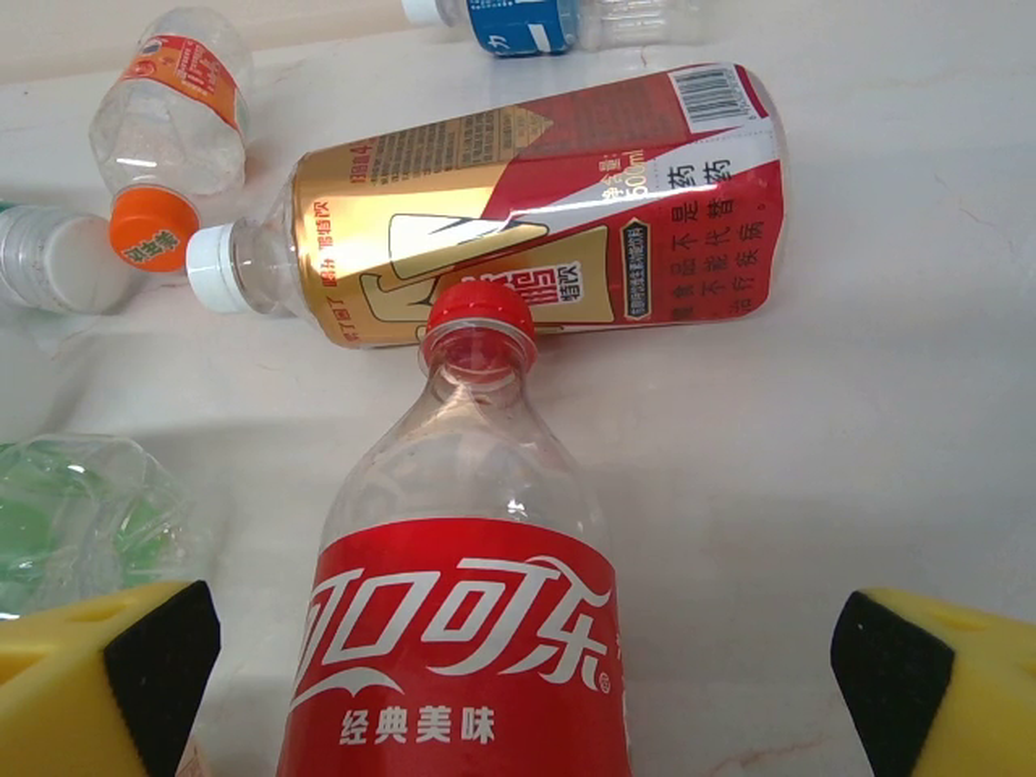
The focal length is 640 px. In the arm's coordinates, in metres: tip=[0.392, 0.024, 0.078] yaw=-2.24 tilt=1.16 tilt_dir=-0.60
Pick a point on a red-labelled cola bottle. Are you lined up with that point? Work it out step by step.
Red-labelled cola bottle: at (470, 615)
Spot straight below the gripper: (531, 634)
Offset right in the picture ≈ -0.010 m
Offset up in the picture ≈ 0.003 m
Picture right, in the arm's axes = (cos(yaw), sin(yaw)) = (cos(-2.24), sin(-2.24)) = (-0.620, -0.784)
Picture up, in the arm's axes = (-sin(yaw), cos(yaw)) = (0.784, -0.620)
Move = offset right · picture right + offset up · picture up = -0.010 · (-0.620, -0.784) + 0.003 · (0.784, -0.620) = (0.009, 0.006) m
Target = tip + move = (0.392, 0.024) + (0.009, 0.006) = (0.401, 0.030) m
Distance to move = √(0.009² + 0.006²) = 0.011 m
Lined up (within 0.02 m)? 0.011 < 0.02, so yes
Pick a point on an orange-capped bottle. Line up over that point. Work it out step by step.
Orange-capped bottle: at (162, 114)
Spot straight below the gripper: (531, 634)
Offset right in the picture ≈ -0.153 m
Offset up in the picture ≈ 0.218 m
Picture right, in the arm's axes = (cos(yaw), sin(yaw)) = (cos(-2.24), sin(-2.24)) = (-0.620, -0.784)
Picture up, in the arm's axes = (-sin(yaw), cos(yaw)) = (0.784, -0.620)
Move = offset right · picture right + offset up · picture up = -0.153 · (-0.620, -0.784) + 0.218 · (0.784, -0.620) = (0.266, -0.015) m
Target = tip + move = (0.392, 0.024) + (0.266, -0.015) = (0.658, 0.009) m
Distance to move = √(0.266² + (-0.015)²) = 0.266 m
Lined up to begin with (within 0.02 m)? 0.266 ≥ 0.02, so no
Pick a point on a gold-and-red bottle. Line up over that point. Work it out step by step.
Gold-and-red bottle: at (534, 211)
Spot straight below the gripper: (531, 634)
Offset right in the picture ≈ 0.002 m
Offset up in the picture ≈ 0.111 m
Picture right, in the arm's axes = (cos(yaw), sin(yaw)) = (cos(-2.24), sin(-2.24)) = (-0.620, -0.784)
Picture up, in the arm's axes = (-sin(yaw), cos(yaw)) = (0.784, -0.620)
Move = offset right · picture right + offset up · picture up = 0.002 · (-0.620, -0.784) + 0.111 · (0.784, -0.620) = (0.086, -0.070) m
Target = tip + move = (0.392, 0.024) + (0.086, -0.070) = (0.478, -0.046) m
Distance to move = √(0.086² + (-0.070)²) = 0.111 m
Lined up to begin with (within 0.02 m)? 0.111 ≥ 0.02, so no
